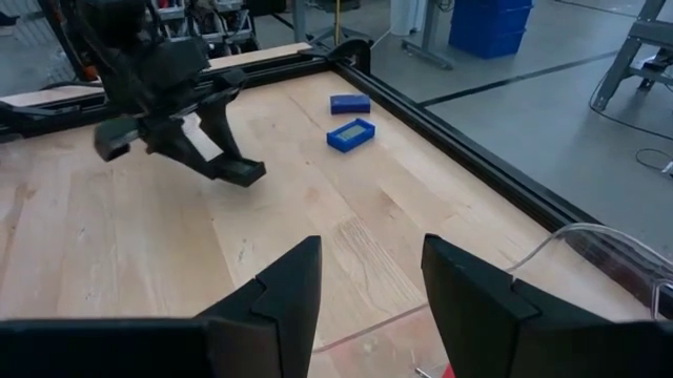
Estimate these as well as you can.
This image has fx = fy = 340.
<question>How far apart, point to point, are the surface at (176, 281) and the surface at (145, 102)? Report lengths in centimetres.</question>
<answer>17.9</answer>
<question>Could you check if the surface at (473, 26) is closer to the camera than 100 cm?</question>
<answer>no</answer>
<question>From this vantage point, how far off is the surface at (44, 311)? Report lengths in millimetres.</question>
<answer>280</answer>
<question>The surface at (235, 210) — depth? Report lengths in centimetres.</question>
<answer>36.9</answer>
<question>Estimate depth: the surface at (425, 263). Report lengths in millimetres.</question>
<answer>101</answer>
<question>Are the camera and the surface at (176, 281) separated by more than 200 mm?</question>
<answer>yes</answer>
